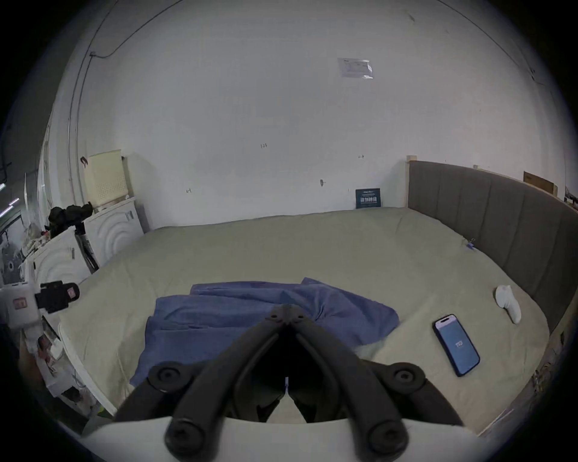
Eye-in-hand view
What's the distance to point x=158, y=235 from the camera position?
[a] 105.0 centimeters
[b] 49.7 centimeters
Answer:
a
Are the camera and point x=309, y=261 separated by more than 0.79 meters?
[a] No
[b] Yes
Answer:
a
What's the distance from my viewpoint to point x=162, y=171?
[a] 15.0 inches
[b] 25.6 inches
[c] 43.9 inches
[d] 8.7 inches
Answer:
c
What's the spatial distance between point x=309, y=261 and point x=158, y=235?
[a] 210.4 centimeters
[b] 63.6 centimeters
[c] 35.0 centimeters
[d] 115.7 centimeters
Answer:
d
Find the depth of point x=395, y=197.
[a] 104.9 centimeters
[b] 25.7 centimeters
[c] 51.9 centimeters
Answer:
a
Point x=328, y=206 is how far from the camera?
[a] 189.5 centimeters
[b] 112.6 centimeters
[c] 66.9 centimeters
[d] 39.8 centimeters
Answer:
b
